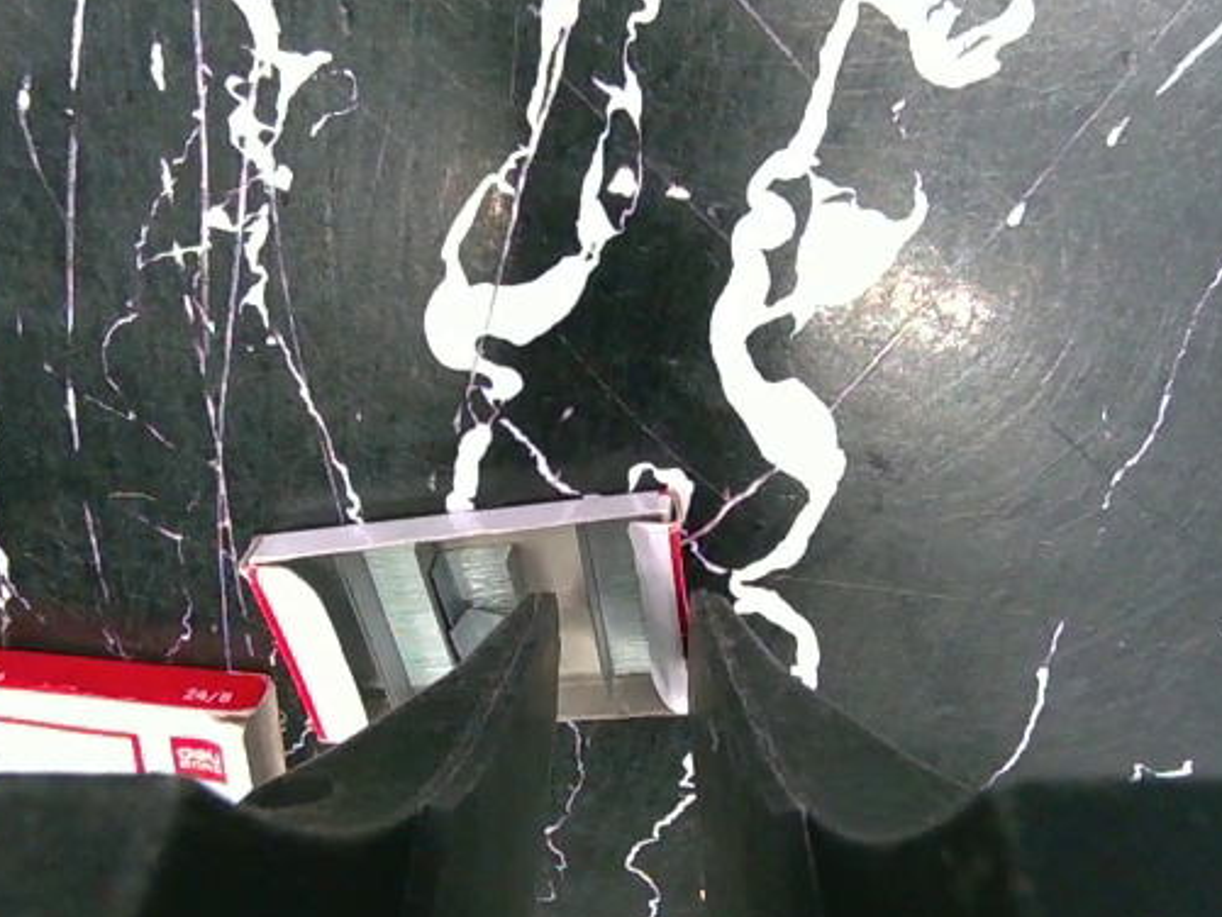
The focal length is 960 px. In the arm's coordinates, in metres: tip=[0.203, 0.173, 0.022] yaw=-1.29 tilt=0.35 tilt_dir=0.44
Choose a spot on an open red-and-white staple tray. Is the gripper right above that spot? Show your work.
Open red-and-white staple tray: pixel (457, 540)
Where the gripper would land: (624, 588)
Error right in the picture ≈ -0.026 m
Error up in the picture ≈ 0.010 m
Picture right, in the arm's axes = (cos(yaw), sin(yaw)) = (cos(-1.29), sin(-1.29)) = (0.277, -0.961)
Picture up, in the arm's axes = (-sin(yaw), cos(yaw)) = (0.961, 0.277)
Move = error right × picture right + error up × picture up = -0.026 × (0.277, -0.961) + 0.010 × (0.961, 0.277) = (0.002, 0.028) m
New position = tip + move = (0.203, 0.173) + (0.002, 0.028) = (0.205, 0.201) m
Distance to move = √(0.002² + 0.028²) = 0.028 m
Lined up (within 0.02 m)? 0.028 ≥ 0.02, so no
